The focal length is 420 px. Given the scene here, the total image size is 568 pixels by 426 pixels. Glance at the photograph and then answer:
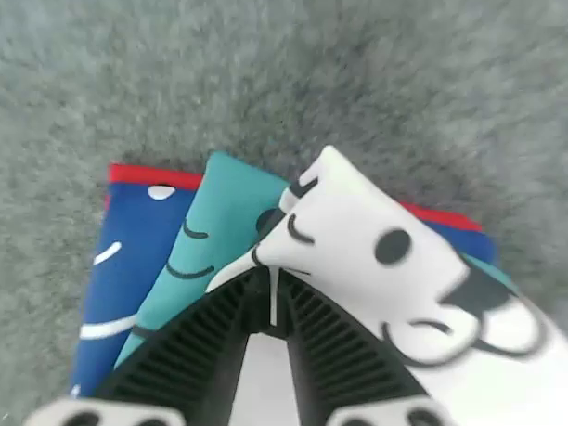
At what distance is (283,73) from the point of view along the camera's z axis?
17.3 cm

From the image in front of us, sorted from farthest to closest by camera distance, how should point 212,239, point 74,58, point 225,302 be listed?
point 74,58
point 212,239
point 225,302

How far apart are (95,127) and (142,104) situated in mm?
20

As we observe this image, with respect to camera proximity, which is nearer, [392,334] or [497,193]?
[392,334]

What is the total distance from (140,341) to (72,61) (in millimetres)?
110

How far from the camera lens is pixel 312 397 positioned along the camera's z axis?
85 mm

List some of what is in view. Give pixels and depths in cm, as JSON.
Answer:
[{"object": "white black-printed shirt", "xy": [381, 266], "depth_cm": 11.1}, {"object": "teal shirt", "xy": [200, 238], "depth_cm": 13.4}, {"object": "blue shirt", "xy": [122, 256], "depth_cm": 14.0}]

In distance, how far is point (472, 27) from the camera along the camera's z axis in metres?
0.179

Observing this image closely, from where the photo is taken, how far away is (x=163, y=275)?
0.137m

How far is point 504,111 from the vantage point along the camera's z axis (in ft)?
0.593

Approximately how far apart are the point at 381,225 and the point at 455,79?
10.5 cm

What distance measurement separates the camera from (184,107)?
0.556 ft

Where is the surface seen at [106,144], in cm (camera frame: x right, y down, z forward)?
(-7.0, -2.7, 16.7)

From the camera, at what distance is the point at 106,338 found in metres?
0.141

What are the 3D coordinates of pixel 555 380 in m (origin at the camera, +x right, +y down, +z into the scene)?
(0.078, 0.048, 0.118)

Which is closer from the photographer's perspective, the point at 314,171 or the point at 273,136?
the point at 314,171

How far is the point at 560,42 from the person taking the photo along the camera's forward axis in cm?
18.2

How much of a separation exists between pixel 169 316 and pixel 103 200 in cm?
6.1
